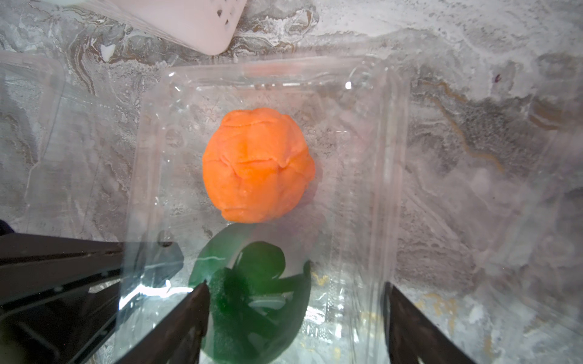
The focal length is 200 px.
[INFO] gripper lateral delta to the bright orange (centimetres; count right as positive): -2
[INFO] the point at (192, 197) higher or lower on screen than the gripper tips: higher
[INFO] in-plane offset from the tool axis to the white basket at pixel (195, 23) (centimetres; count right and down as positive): (-6, -11)
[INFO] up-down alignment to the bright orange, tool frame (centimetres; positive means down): -4
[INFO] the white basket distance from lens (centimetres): 13
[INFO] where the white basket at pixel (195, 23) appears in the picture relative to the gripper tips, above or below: above
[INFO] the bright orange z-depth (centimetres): 11
